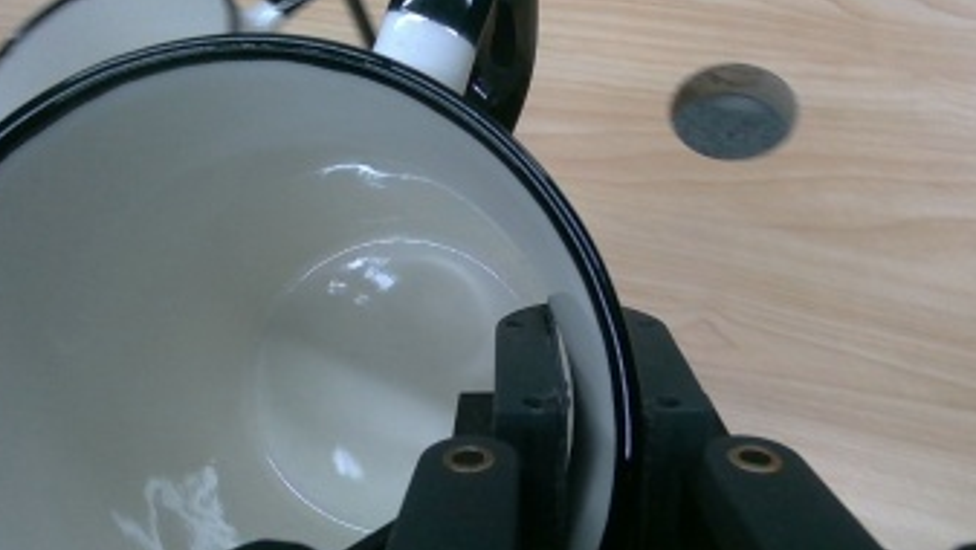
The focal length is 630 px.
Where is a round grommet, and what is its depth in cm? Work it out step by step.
Location: (734, 111)
Endpoints: (670, 112), (797, 112)
Apparent span = 797 − 670 = 127 px
Real span ≈ 4.9 cm
Distance from the camera = focal length × real span ÷ apparent span = 630 × 4.9 ÷ 127 = 24.3 cm
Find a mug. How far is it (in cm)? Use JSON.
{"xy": [270, 348], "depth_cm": 13.7}
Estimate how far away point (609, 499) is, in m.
0.079
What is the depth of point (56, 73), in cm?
20.1
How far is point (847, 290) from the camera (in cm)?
21.5
